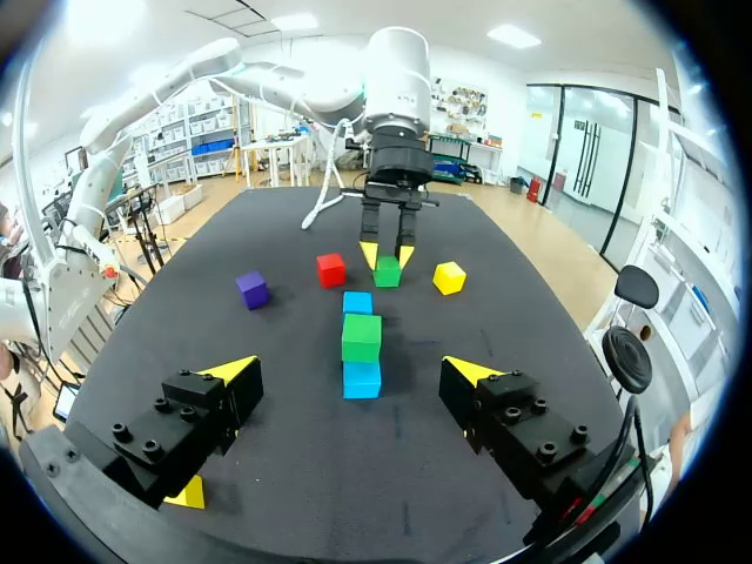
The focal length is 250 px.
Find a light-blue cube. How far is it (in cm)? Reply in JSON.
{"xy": [361, 376], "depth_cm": 18.9}
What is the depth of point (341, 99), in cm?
28.3
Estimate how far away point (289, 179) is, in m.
3.152
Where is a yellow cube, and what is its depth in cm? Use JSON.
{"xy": [450, 276], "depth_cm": 30.5}
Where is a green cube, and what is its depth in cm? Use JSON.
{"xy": [361, 329], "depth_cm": 19.2}
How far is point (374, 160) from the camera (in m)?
0.265
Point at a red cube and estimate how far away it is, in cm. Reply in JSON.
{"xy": [330, 264], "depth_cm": 31.4}
